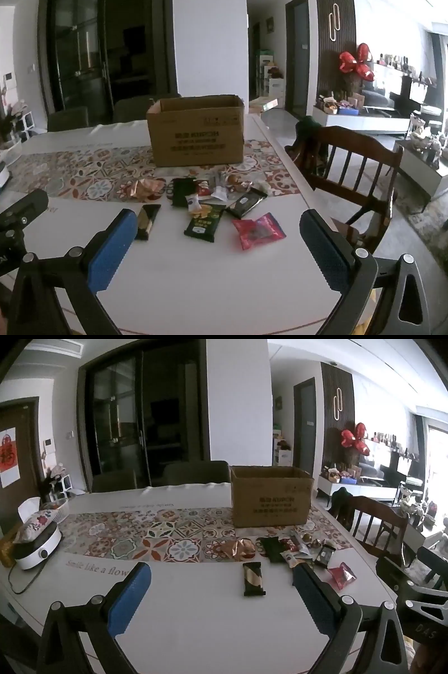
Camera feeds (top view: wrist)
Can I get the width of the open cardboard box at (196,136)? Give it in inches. about 9.0 inches
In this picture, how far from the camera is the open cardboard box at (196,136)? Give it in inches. about 18.3 inches
